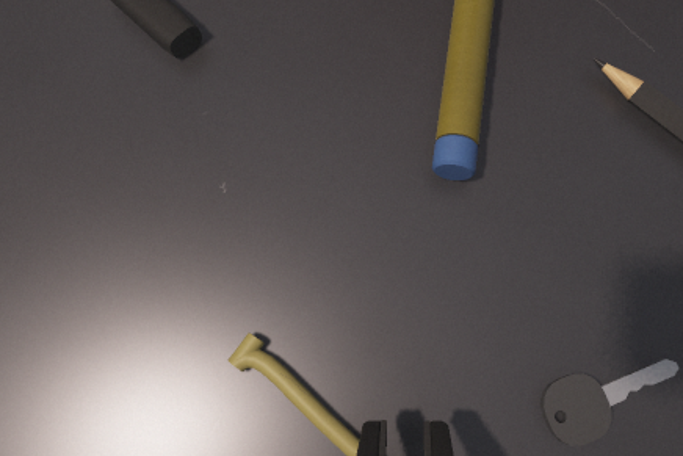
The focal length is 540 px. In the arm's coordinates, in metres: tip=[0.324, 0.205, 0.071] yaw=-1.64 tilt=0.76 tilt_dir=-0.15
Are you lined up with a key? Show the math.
Key: at (592, 401)
Where the gripper would land, going straight down: (400, 421)
Error right in the picture: about 0.064 m
Error up in the picture: about 0.006 m
Picture right, in the arm's axes = (cos(yaw), sin(yaw)) = (cos(-1.64), sin(-1.64)) = (-0.069, -0.998)
Picture up, in the arm's axes = (-sin(yaw), cos(yaw)) = (0.998, -0.069)
Move = error right * picture right + error up * picture up = 0.064 * (-0.069, -0.998) + 0.006 * (0.998, -0.069) = (0.002, -0.064) m
New position = tip + move = (0.324, 0.205) + (0.002, -0.064) = (0.326, 0.141) m
Length of the move = sqrt(0.002^2 + (-0.064)^2) = 0.064 m
Lined up (within 0.02 m)? 0.064 >= 0.02, so no
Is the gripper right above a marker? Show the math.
Marker: at (466, 72)
Where the gripper would land, going straight down: (400, 421)
Error right in the picture: about 0.021 m
Error up in the picture: about 0.121 m
Picture right, in the arm's axes = (cos(yaw), sin(yaw)) = (cos(-1.64), sin(-1.64)) = (-0.069, -0.998)
Picture up, in the arm's axes = (-sin(yaw), cos(yaw)) = (0.998, -0.069)
Move = error right * picture right + error up * picture up = 0.021 * (-0.069, -0.998) + 0.121 * (0.998, -0.069) = (0.119, -0.029) m
New position = tip + move = (0.324, 0.205) + (0.119, -0.029) = (0.443, 0.176) m
Length of the move = sqrt(0.119^2 + (-0.029)^2) = 0.122 m
Lined up (within 0.02 m)? 0.122 >= 0.02, so no
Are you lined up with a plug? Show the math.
Plug: at (144, 5)
Where the gripper would land, going straight down: (400, 421)
Error right in the picture: about -0.096 m
Error up in the picture: about 0.144 m
Picture right, in the arm's axes = (cos(yaw), sin(yaw)) = (cos(-1.64), sin(-1.64)) = (-0.069, -0.998)
Picture up, in the arm's axes = (-sin(yaw), cos(yaw)) = (0.998, -0.069)
Move = error right * picture right + error up * picture up = -0.096 * (-0.069, -0.998) + 0.144 * (0.998, -0.069) = (0.150, 0.086) m
New position = tip + move = (0.324, 0.205) + (0.150, 0.086) = (0.474, 0.291) m
Length of the move = sqrt(0.150^2 + 0.086^2) = 0.173 m
Lined up (within 0.02 m)? 0.173 >= 0.02, so no
